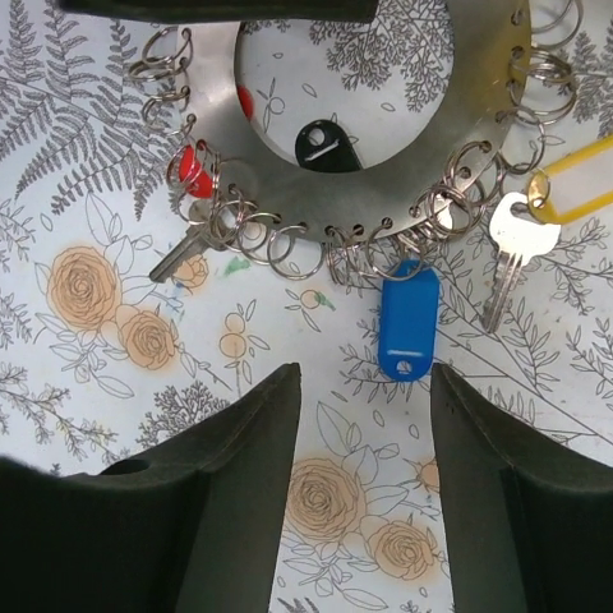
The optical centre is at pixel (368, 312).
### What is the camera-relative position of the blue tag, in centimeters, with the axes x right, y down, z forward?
(1.6, 0.3, 19.5)

